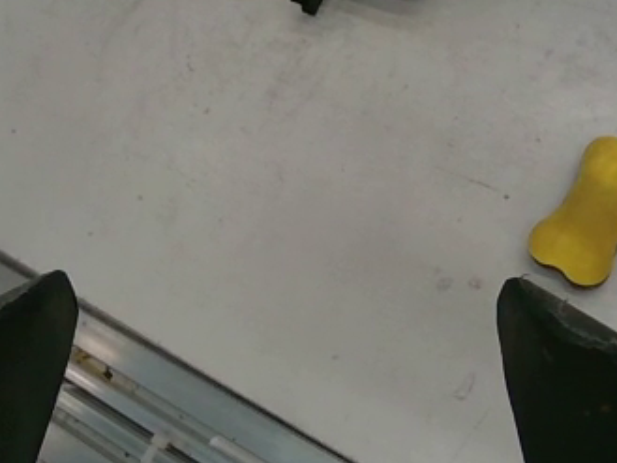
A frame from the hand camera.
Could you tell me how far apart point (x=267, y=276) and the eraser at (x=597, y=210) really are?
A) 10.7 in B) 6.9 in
B) 6.9 in
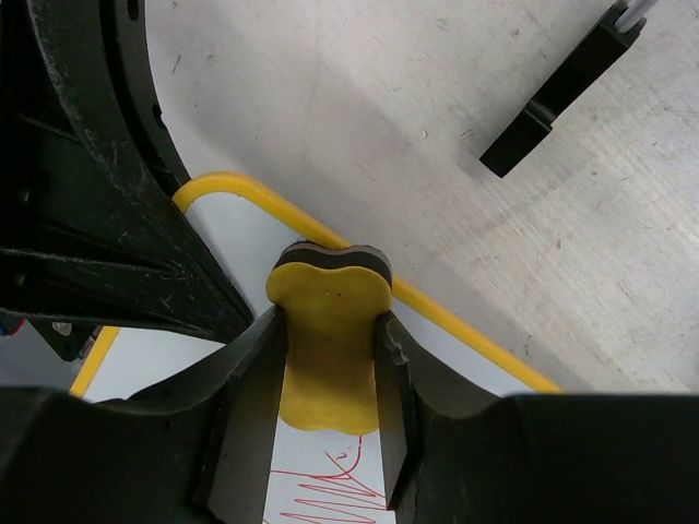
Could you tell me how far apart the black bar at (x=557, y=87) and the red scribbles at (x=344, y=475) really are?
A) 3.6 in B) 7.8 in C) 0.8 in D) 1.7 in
B) 7.8 in
